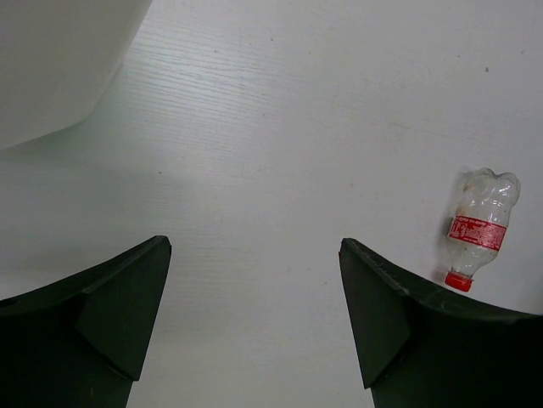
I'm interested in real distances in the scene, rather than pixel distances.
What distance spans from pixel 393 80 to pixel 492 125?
0.185 metres

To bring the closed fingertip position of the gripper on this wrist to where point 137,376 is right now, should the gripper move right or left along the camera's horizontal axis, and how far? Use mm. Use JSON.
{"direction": "left", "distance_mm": 39}

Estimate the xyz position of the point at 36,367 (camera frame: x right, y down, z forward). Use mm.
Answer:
(-46, 32, 66)

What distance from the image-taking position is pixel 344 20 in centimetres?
34.8

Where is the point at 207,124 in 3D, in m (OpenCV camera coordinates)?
(-0.054, -0.077, 0.312)

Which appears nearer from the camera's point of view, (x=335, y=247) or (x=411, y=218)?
(x=335, y=247)

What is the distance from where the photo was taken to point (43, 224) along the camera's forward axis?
27.5cm

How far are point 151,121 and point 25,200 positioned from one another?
0.120m

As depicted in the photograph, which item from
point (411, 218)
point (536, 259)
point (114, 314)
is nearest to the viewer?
point (114, 314)

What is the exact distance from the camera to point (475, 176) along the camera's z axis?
0.437 m

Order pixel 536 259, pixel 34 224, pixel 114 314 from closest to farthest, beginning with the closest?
pixel 114 314, pixel 34 224, pixel 536 259

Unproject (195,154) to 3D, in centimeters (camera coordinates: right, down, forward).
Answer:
(-6.5, -5.0, 31.3)

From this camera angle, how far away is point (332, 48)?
348 millimetres

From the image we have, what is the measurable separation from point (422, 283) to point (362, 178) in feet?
1.017

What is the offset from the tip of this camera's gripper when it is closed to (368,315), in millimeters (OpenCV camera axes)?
(39, 18, -42)

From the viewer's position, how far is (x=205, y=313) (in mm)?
342

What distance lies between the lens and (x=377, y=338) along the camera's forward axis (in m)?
0.098

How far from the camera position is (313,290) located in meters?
0.387

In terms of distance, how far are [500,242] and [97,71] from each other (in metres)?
0.479

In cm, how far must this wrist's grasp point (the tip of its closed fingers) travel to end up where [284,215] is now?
21.0

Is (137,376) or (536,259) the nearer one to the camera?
(137,376)

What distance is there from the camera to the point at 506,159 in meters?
0.478

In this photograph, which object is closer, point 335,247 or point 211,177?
point 211,177

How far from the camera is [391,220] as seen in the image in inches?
16.34

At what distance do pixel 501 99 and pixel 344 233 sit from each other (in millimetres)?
301

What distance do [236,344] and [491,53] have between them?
1.600 feet

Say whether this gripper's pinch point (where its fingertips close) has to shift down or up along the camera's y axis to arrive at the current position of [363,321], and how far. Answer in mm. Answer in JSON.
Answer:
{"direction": "down", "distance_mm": 23}
